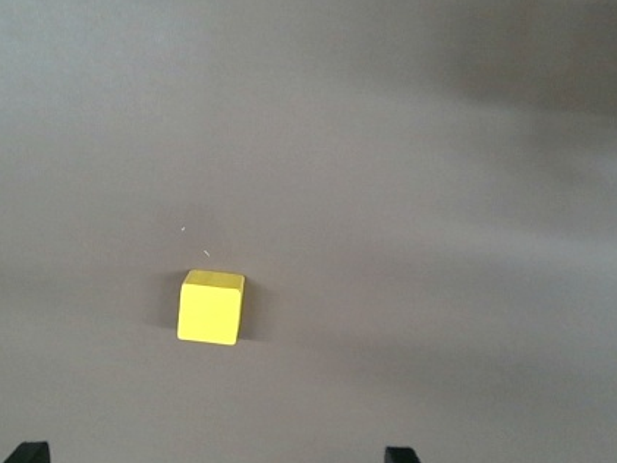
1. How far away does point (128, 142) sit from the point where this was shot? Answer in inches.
approximately 19 inches
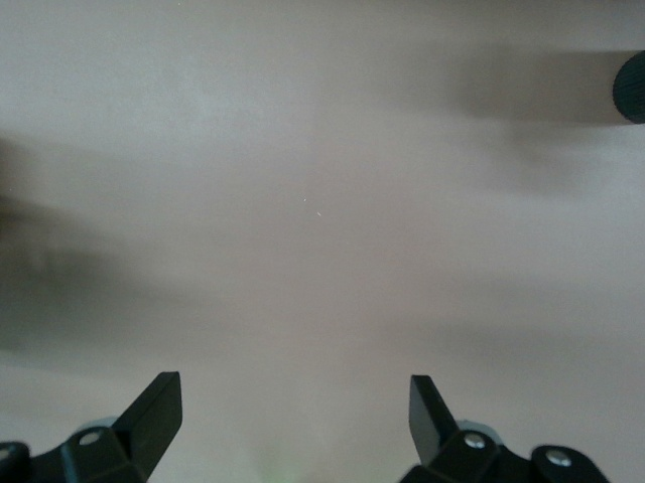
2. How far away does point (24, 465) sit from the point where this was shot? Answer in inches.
approximately 4 inches
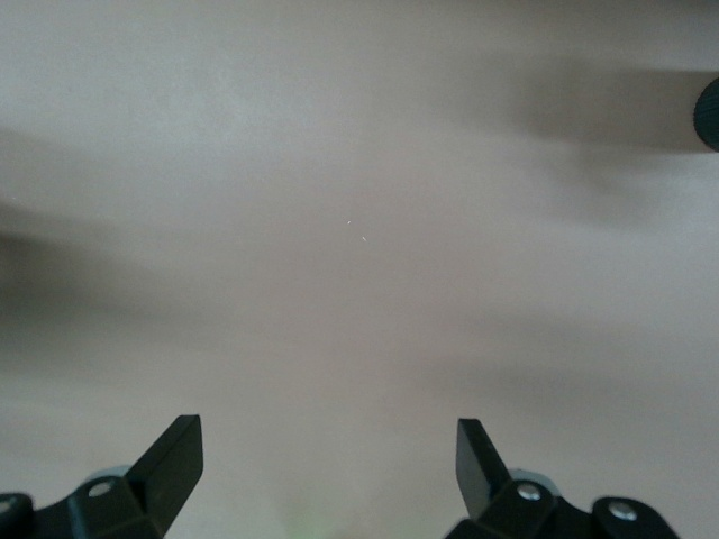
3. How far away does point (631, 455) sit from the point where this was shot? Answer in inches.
approximately 25 inches
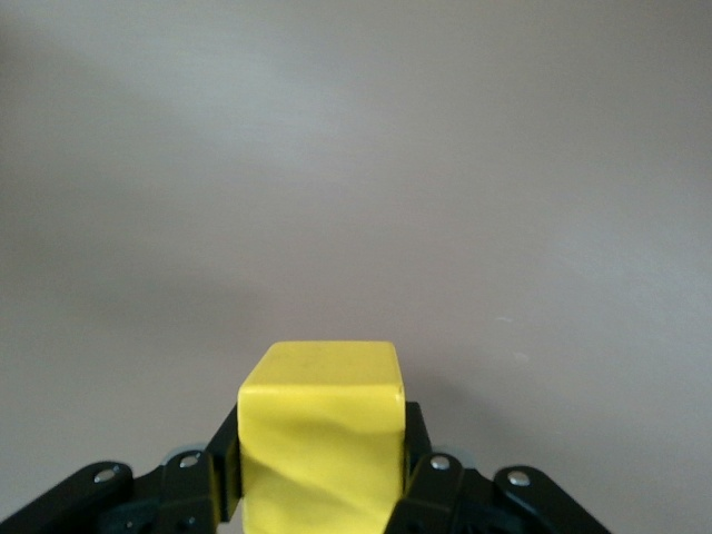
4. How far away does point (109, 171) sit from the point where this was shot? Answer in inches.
approximately 12 inches
